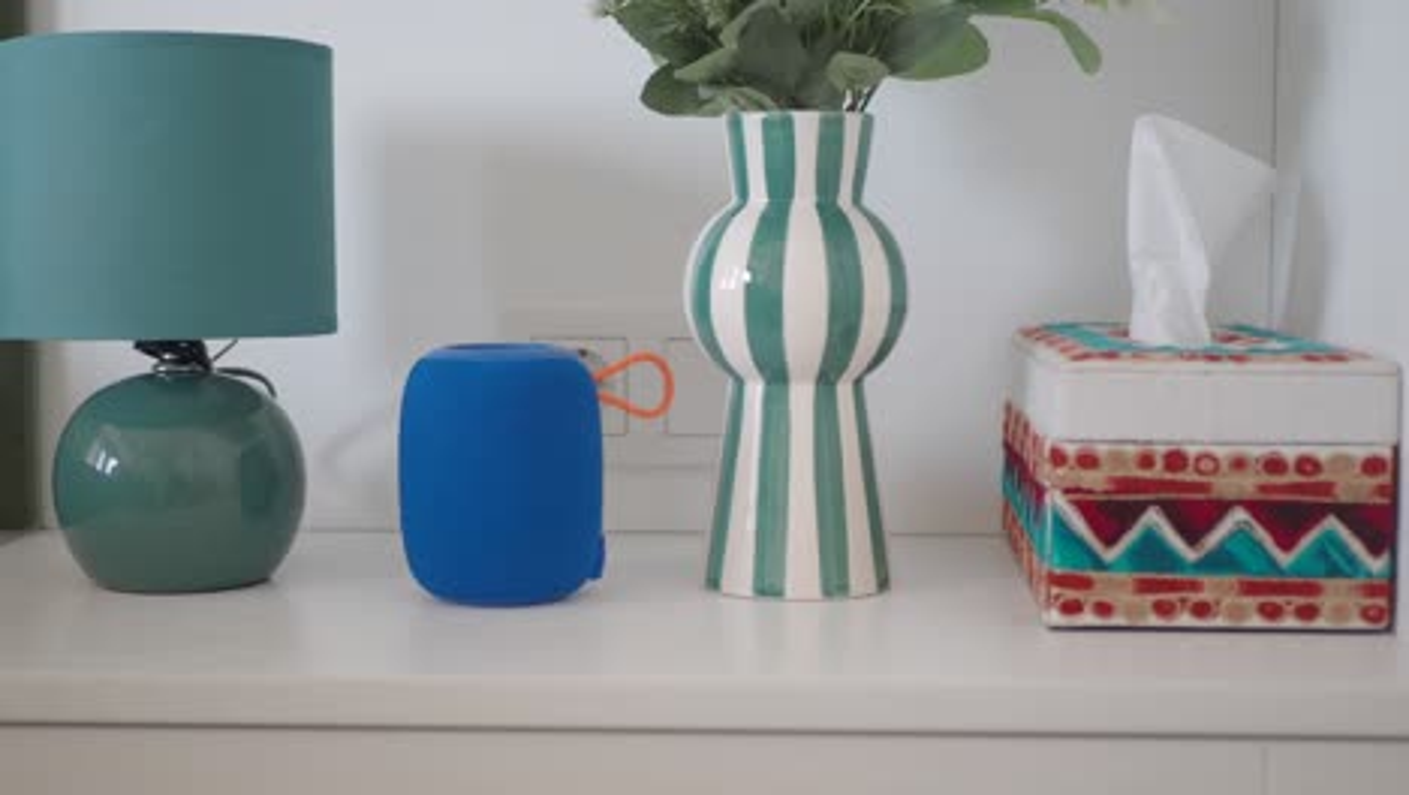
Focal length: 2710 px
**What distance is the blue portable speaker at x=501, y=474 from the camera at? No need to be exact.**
roughly 1.4 m

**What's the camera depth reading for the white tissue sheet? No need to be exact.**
roughly 1.4 m

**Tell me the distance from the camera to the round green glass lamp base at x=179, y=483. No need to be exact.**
roughly 1.4 m

